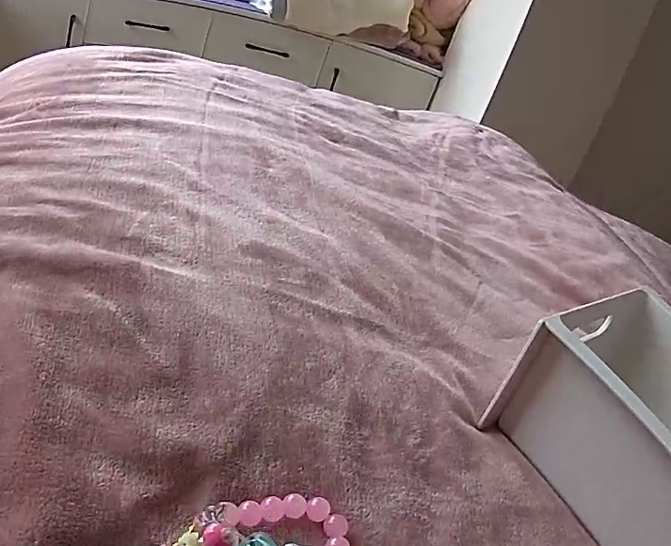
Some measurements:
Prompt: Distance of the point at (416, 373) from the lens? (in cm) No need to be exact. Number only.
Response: 38

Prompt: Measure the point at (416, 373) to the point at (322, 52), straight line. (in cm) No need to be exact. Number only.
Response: 153

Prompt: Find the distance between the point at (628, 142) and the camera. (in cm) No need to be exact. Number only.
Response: 175

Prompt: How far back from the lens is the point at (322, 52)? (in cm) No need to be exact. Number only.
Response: 171

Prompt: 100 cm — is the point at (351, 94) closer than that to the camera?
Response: no

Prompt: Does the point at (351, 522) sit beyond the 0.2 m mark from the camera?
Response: yes

